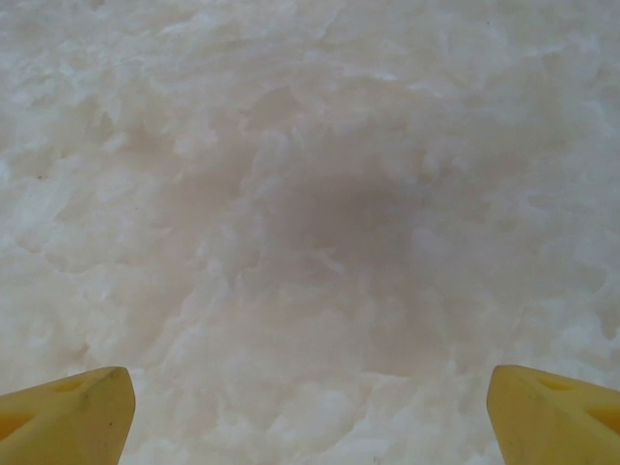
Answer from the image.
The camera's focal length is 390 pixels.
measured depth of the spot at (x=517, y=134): 22.0 cm
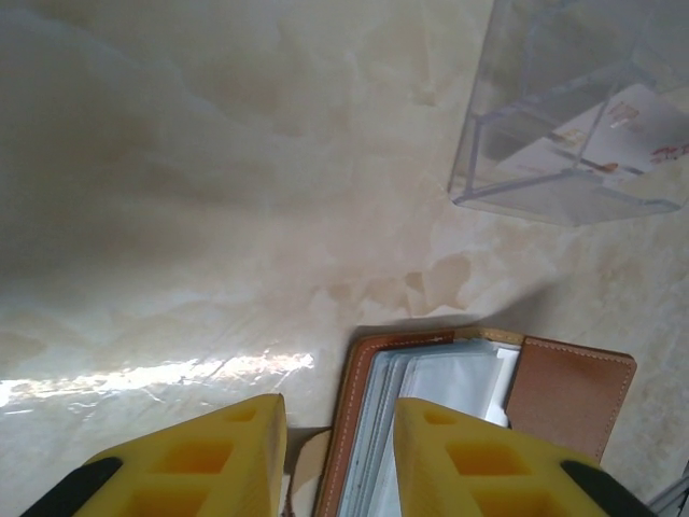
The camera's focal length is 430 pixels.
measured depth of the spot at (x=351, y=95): 13.5 cm
